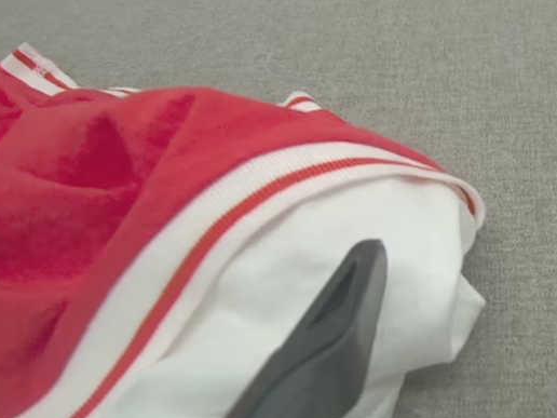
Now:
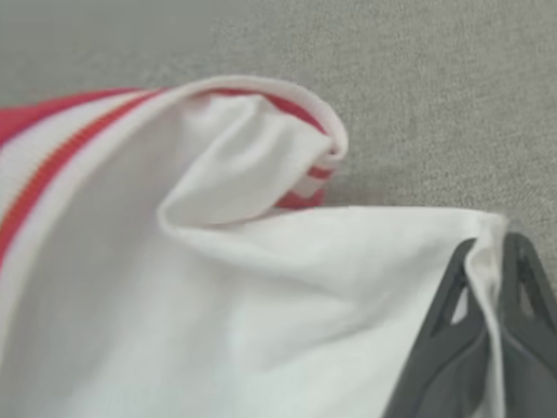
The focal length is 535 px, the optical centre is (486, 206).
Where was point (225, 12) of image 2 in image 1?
out of view
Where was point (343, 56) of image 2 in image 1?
[554, 34]
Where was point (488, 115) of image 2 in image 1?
out of view
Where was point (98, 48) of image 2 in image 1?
out of view
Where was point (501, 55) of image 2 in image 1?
out of view
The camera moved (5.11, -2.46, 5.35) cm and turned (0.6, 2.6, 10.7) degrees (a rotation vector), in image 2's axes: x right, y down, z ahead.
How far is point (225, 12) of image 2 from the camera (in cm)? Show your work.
In image 1: out of view, so can't triangulate
Estimated depth ≈ 21.4 cm
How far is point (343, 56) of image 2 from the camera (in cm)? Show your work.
In image 1: (554, 34)
Lens distortion: small
Corrected for the turn = (554, 34) rotated by (-0.6, -2.6, -10.7) degrees = (497, 33)
Shift in x = 497 − 343 = 154 px
Pixels from centre = 497 − 486 = 11 px
Depth = (focal length × move right − pixels from centre × move ahead) ÷ shift = (535 × 5.11 − 11 × 5.35) ÷ 154 = (2733.85 − 58.85) ÷ 154 = 2675 ÷ 154 = 17.4 cm
